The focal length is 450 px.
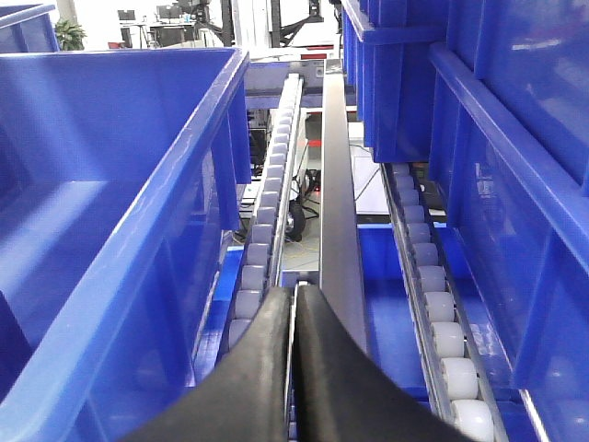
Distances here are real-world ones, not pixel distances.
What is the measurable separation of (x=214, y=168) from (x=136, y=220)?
0.197 meters

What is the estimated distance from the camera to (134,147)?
587 mm

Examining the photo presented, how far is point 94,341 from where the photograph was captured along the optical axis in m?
0.171

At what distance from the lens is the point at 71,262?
18.53 inches

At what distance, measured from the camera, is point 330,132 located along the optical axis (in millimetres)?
690

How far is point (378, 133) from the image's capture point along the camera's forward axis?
593 millimetres

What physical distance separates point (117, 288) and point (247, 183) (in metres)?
0.400

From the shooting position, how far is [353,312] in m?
0.376

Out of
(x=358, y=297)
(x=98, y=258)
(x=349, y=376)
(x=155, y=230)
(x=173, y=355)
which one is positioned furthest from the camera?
(x=358, y=297)

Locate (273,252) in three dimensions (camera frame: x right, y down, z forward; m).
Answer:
(-0.024, 0.051, 0.503)

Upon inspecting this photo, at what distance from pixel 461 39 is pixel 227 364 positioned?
453mm

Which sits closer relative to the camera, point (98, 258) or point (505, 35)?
point (98, 258)

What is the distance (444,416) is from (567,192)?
0.595 ft

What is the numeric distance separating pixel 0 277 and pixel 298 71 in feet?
2.411

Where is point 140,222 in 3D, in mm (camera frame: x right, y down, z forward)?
(-79, 8, 232)

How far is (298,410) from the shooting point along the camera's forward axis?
0.080 m

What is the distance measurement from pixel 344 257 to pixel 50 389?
313mm

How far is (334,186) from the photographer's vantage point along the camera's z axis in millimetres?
552

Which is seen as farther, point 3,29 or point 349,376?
point 3,29

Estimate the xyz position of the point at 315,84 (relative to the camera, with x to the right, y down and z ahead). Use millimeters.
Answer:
(44, -272, 1012)

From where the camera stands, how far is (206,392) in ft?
0.222

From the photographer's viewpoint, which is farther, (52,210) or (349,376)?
(52,210)

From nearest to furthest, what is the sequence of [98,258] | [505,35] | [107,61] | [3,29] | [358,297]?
[98,258], [505,35], [358,297], [107,61], [3,29]
